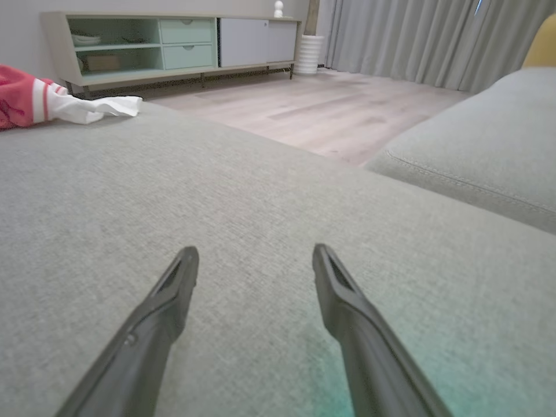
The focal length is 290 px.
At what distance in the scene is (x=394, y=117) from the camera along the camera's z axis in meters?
1.906

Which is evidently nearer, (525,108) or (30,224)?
(30,224)

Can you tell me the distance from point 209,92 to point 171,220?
2.319 metres

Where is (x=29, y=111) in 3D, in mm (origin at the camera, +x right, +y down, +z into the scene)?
(-256, -102, 275)

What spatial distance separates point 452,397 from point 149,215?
6.10 inches

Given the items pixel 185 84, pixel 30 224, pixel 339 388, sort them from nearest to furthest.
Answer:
pixel 339 388 → pixel 30 224 → pixel 185 84

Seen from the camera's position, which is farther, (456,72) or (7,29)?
(456,72)

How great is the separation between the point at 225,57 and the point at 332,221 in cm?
237.4

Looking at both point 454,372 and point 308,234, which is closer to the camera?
point 454,372

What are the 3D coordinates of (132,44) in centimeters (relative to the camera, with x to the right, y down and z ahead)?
(-88.8, -100.4, 172.5)

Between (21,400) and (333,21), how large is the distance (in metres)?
4.141

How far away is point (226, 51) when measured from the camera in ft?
7.181

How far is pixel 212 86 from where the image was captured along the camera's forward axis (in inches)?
95.56

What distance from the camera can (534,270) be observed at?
0.495 feet

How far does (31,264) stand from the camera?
0.119m

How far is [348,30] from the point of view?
3.434 metres

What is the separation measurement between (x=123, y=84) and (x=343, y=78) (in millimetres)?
2158

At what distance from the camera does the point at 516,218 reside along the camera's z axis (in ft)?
1.085

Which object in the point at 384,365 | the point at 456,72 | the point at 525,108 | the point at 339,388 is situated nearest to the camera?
the point at 384,365

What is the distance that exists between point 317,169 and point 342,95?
2347mm

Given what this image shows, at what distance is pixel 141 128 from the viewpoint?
0.299 m

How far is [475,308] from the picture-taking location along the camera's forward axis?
0.396 ft

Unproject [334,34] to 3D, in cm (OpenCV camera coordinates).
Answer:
(64.9, -202.7, 354.0)
